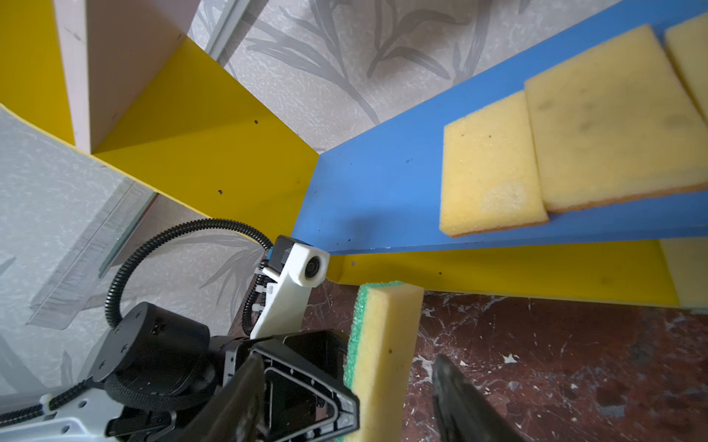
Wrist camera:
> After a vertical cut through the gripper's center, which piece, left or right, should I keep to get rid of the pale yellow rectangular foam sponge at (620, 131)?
left
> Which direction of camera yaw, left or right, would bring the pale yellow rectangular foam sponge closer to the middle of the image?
right
